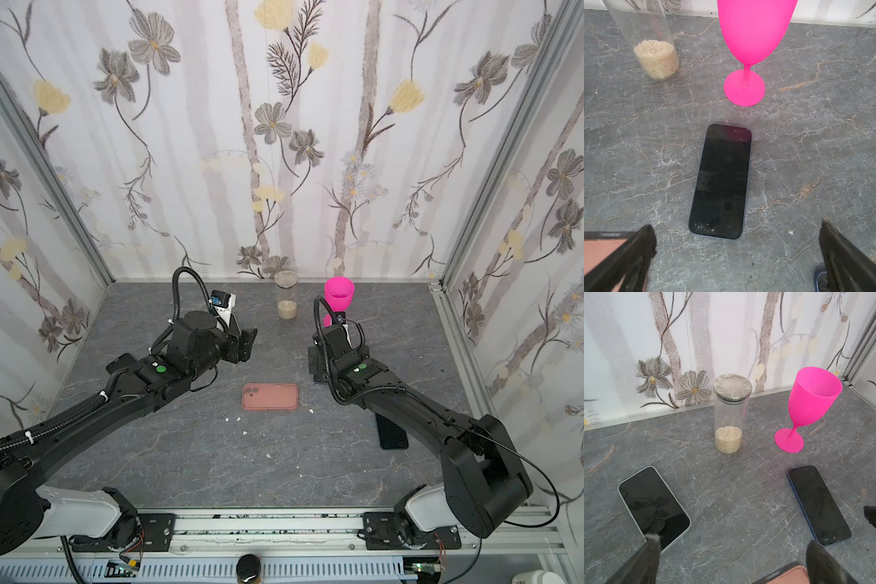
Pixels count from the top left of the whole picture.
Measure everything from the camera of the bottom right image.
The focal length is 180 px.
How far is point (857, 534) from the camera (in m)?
0.335
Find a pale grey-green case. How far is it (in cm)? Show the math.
Location: (654, 505)
Endpoints: (631, 476), (676, 540)
Size in pixels = sqrt((676 - 631)**2 + (540 - 476)**2) = 78 px
True size ~ 14.9 cm
Depth = focal length * true size / size in pixels = 180 * 14.9 / 78 = 34.4 cm
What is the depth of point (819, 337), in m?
0.556
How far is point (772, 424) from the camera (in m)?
0.488
